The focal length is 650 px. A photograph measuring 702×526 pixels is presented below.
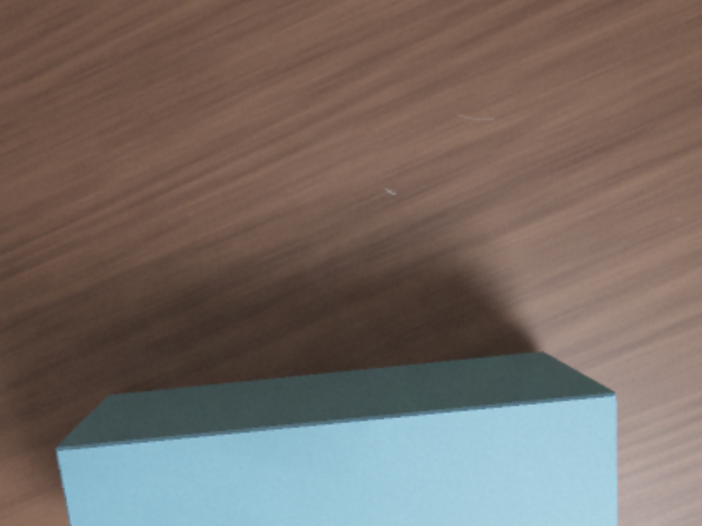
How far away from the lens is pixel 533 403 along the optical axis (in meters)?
0.188

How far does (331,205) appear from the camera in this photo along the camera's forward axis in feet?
0.771

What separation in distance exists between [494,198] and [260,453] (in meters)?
0.124

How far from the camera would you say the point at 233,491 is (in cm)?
18.2

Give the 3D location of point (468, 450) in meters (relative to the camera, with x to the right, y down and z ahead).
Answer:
(0.034, 0.054, 0.187)

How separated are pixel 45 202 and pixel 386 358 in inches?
5.34

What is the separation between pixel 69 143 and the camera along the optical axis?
22.5 centimetres

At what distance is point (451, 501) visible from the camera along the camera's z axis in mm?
188

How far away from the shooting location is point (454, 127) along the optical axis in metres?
0.237

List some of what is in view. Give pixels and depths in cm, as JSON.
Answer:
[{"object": "block", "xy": [341, 486], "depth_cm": 18.5}]

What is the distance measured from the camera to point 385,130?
235 mm

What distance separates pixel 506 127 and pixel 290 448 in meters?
0.135

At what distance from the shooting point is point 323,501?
185mm

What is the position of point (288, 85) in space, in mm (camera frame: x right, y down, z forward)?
(-22, -61, 231)
